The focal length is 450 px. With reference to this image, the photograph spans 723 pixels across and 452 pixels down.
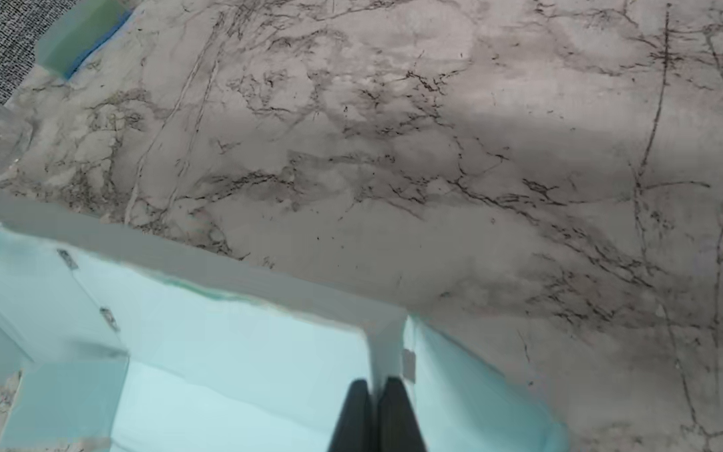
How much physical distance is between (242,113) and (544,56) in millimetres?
229

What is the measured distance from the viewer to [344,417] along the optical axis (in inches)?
3.41

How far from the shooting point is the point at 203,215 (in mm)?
329

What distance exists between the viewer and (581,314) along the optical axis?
0.648 feet

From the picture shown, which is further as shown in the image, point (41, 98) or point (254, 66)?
point (41, 98)

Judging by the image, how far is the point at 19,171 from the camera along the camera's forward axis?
0.487 meters

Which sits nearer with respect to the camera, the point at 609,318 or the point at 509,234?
the point at 609,318

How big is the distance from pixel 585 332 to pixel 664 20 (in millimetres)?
161

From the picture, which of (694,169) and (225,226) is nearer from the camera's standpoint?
(694,169)

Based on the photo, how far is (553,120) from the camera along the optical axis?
0.758ft

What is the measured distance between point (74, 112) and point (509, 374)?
1.641 ft

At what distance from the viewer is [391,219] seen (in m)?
0.257

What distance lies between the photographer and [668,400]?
0.175 meters

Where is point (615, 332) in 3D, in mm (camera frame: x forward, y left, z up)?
(189, -105, -40)

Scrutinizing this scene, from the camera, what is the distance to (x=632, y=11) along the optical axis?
23.0 centimetres

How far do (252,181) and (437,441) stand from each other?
0.214m

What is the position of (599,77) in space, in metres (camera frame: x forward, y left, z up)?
(0.227, -0.128, 0.075)
